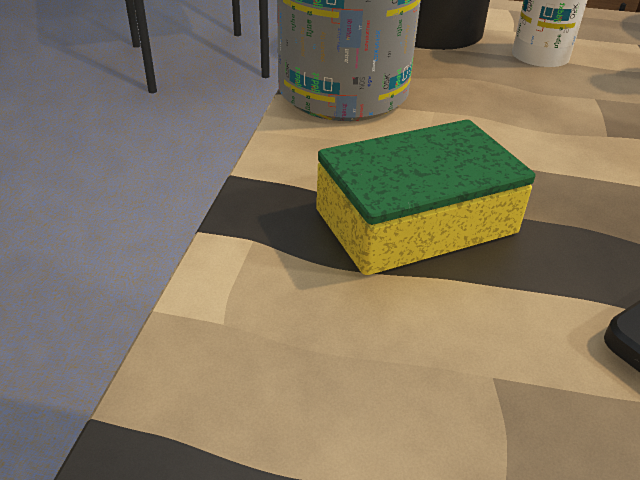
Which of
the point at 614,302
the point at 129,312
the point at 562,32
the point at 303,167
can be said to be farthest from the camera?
the point at 129,312

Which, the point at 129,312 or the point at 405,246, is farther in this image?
the point at 129,312

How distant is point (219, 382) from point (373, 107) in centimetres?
21.6

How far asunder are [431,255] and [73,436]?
3.114 ft

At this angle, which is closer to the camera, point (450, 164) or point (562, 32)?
point (450, 164)

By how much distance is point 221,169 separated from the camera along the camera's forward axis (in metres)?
1.689

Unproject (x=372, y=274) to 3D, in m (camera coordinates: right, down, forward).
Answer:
(0.024, 0.016, 0.290)

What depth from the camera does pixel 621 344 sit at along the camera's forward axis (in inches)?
9.85

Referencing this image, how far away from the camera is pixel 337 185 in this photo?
0.293m

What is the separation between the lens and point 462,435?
0.741 feet

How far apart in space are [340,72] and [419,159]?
0.335ft

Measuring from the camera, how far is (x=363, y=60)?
0.369 meters

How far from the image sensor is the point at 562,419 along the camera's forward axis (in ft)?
0.762

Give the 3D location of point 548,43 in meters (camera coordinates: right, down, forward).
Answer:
(0.168, -0.145, 0.461)

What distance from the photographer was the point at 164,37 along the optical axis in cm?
236.7

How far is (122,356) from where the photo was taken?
1190mm

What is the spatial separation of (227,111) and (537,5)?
1568 mm
